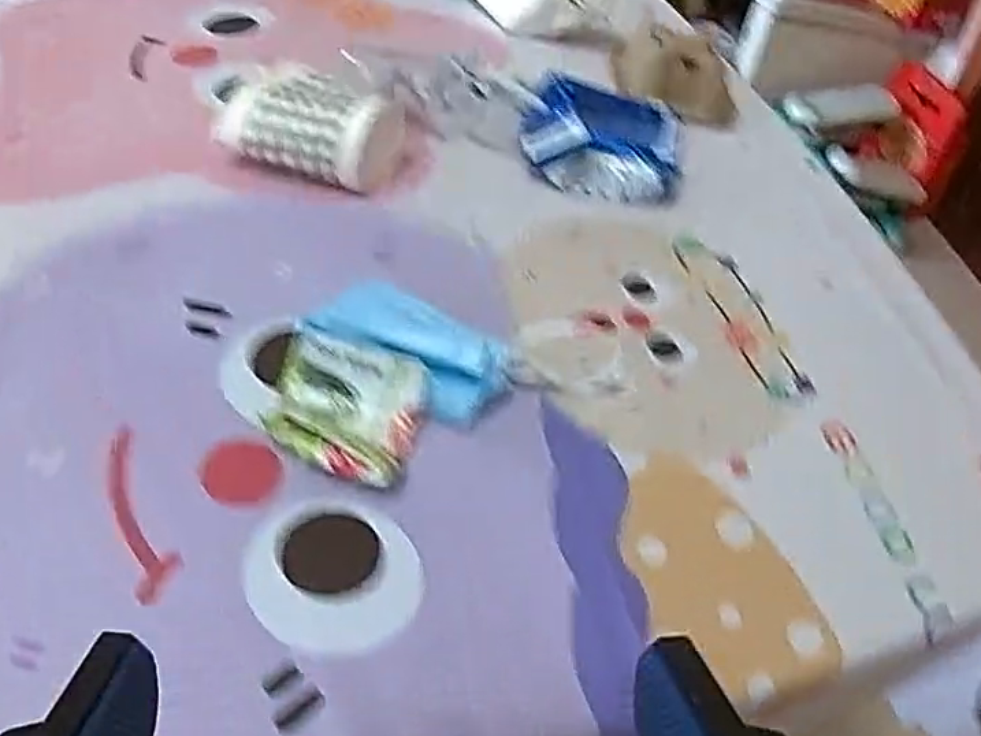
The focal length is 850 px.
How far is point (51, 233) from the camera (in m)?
0.44
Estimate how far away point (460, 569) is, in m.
0.34
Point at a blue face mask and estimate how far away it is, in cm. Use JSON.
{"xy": [471, 368], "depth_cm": 36.6}
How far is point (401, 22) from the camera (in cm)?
64.6
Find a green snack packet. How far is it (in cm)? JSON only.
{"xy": [349, 405], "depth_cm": 37.4}
